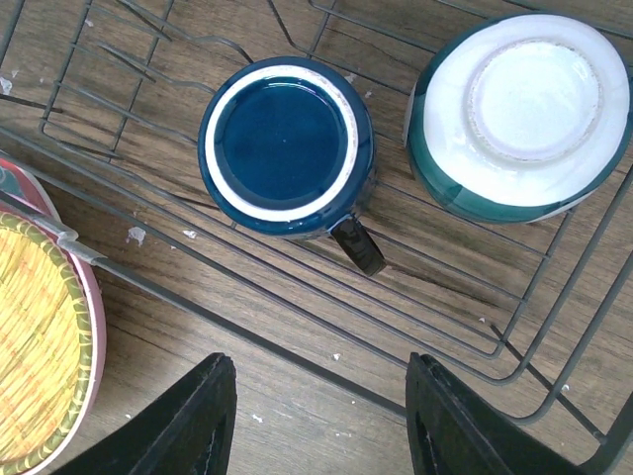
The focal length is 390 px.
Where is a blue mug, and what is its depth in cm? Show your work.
Location: (287, 153)
Edges: (278, 57), (293, 239)
Size in the image = √((293 − 278)² + (239 − 57)²) = 183 px
True size ≈ 8.1 cm
Distance from the camera = focal length × true size ÷ size in the image = 390 × 8.1 ÷ 183 = 17.3 cm
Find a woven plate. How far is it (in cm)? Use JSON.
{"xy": [45, 317], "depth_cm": 25.9}
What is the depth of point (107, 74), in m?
0.295
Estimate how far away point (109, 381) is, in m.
0.306
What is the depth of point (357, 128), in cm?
16.6
